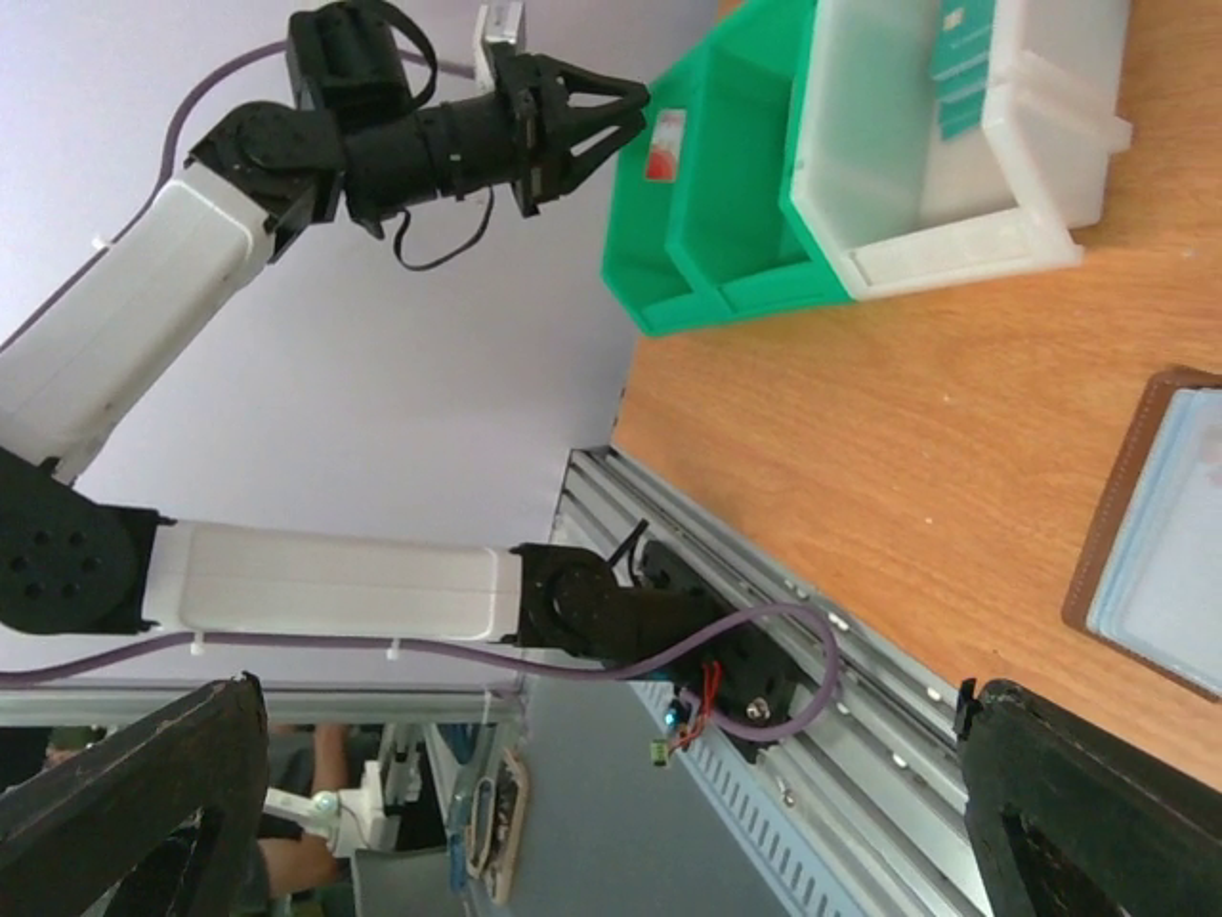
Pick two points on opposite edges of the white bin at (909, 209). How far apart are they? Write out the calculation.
Actual span ≈ 13.7 cm
Edge pixels: (795, 149), (1123, 149)
Span in pixels = 1123 - 795 = 328 px
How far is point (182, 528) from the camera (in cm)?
37.5
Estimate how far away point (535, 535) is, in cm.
81.8
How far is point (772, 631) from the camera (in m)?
0.463
